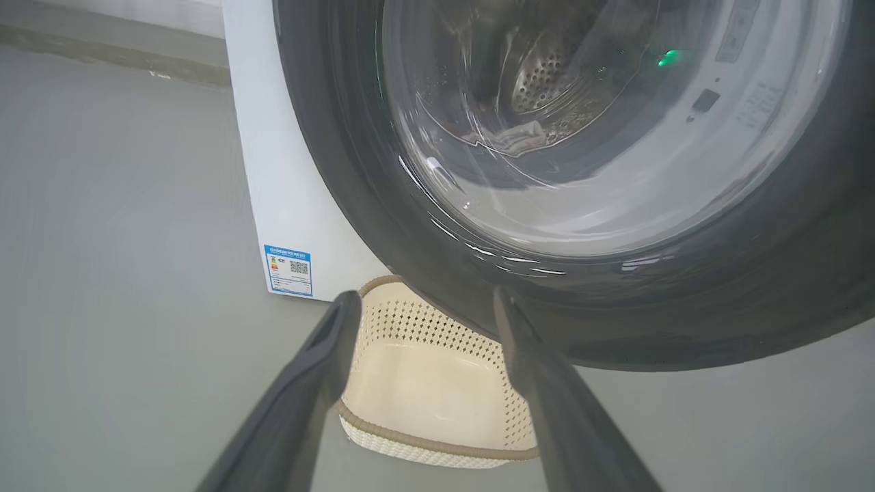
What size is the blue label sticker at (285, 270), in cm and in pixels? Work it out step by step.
Real size ~ 6.8 cm
Edge pixels: (268, 272), (311, 269)
Apparent size = sqrt((311 - 268)**2 + (272 - 269)**2) = 43 px
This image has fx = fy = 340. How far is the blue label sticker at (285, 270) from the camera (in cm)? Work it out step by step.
Depth = focal length * real size / apparent size = 340 * 6.8 / 43 = 53.8 cm
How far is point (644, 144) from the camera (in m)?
0.386
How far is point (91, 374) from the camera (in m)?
0.414
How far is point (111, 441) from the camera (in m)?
0.373
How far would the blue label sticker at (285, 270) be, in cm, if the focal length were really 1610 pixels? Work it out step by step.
Depth = focal length * real size / apparent size = 1610 * 6.8 / 43 = 254.6 cm
